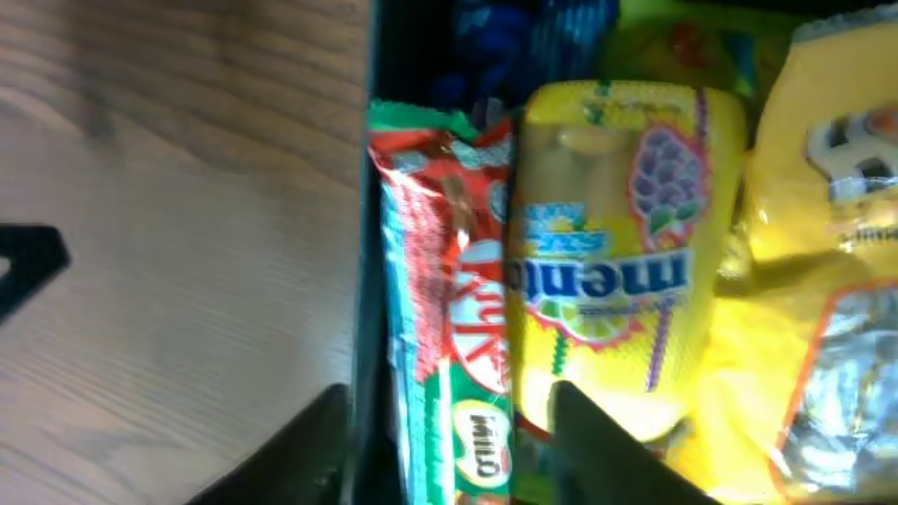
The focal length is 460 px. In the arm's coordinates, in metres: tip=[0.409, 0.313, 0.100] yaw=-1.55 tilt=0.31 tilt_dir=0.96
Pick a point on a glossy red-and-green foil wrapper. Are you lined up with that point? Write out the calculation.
Glossy red-and-green foil wrapper: at (437, 323)
Going straight down, the gripper lands at: (464, 372)
Gap right in the image ≈ -0.007 m
Gap up in the image ≈ 0.013 m
Image right, in the arm's axes = (cos(yaw), sin(yaw)) = (cos(-1.55), sin(-1.55)) = (0.021, -1.000)
Image up, in the arm's axes = (-sin(yaw), cos(yaw)) = (1.000, 0.021)
Move = gap right · image right + gap up · image up = -0.007 · (0.021, -1.000) + 0.013 · (1.000, 0.021) = (0.013, 0.007) m
New position = tip + move = (0.409, 0.313) + (0.013, 0.007) = (0.422, 0.320) m
Distance to move = √(0.013² + 0.007²) = 0.015 m
Lined up (within 0.02 m)? 0.015 < 0.02, so yes
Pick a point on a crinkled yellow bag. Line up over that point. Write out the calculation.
Crinkled yellow bag: at (828, 211)
Going straight down, the gripper lands at: (464, 372)
Gap right in the image ≈ 0.085 m
Gap up in the image ≈ 0.040 m
Image right, in the arm's axes = (cos(yaw), sin(yaw)) = (cos(-1.55), sin(-1.55)) = (0.021, -1.000)
Image up, in the arm's axes = (-sin(yaw), cos(yaw)) = (1.000, 0.021)
Move = gap right · image right + gap up · image up = 0.085 · (0.021, -1.000) + 0.040 · (1.000, 0.021) = (0.042, -0.084) m
New position = tip + move = (0.409, 0.313) + (0.042, -0.084) = (0.451, 0.229) m
Distance to move = √(0.042² + (-0.084)²) = 0.094 m
Lined up already (within 0.02 m)? 0.094 ≥ 0.02, so no
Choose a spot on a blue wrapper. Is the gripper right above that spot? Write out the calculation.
Blue wrapper: at (533, 28)
Going straight down, the gripper lands at: (464, 372)
Gap right in the image ≈ 0.009 m
Gap up in the image ≈ 0.090 m
Image right, in the arm's axes = (cos(yaw), sin(yaw)) = (cos(-1.55), sin(-1.55)) = (0.021, -1.000)
Image up, in the arm's axes = (-sin(yaw), cos(yaw)) = (1.000, 0.021)
Move = gap right · image right + gap up · image up = 0.009 · (0.021, -1.000) + 0.090 · (1.000, 0.021) = (0.090, -0.007) m
New position = tip + move = (0.409, 0.313) + (0.090, -0.007) = (0.499, 0.306) m
Distance to move = √(0.090² + (-0.007)²) = 0.090 m
Lined up (within 0.02 m)? 0.090 ≥ 0.02, so no
